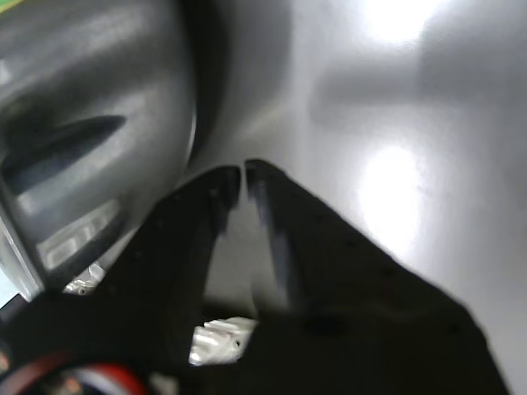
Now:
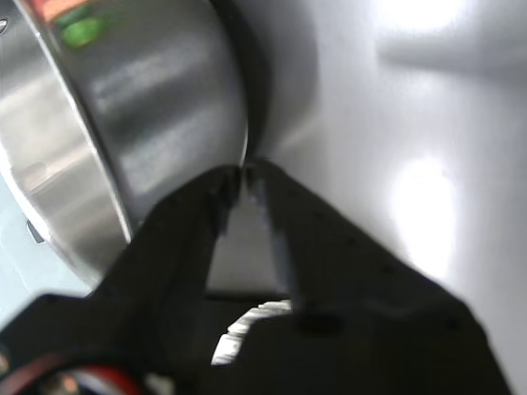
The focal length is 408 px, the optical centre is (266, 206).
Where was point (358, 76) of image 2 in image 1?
[344, 56]
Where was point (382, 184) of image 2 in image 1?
[362, 194]
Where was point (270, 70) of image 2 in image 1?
[229, 42]
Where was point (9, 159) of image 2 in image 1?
out of view
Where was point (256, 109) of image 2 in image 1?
[209, 89]
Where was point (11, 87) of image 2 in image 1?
out of view
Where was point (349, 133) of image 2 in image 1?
[325, 127]
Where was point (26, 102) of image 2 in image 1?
out of view
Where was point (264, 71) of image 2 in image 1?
[222, 43]
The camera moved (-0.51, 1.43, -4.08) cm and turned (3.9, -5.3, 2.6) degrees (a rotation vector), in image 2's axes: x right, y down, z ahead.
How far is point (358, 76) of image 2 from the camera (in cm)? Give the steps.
Same point in image 1: (344, 56)
Lens distortion: too large to triangulate
Estimated depth ≈ 16.5 cm
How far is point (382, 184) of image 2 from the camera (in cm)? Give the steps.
Same point in image 1: (362, 194)
Lens distortion: small
Without the rotation = (362, 194) rotated by (-3.9, 5.3, -2.6) degrees = (403, 217)
Shift in y = 217 − 184 = 33 px
Pixels from centre = 217 − 206 = 11 px
Depth = (focal length × move down − pixels from centre × move ahead) / shift = (408 × 1.43 − 11 × (-4.08)) / 33 = (583.44 − (-44.88)) / 33 = 628.32 / 33 = 19.0 cm
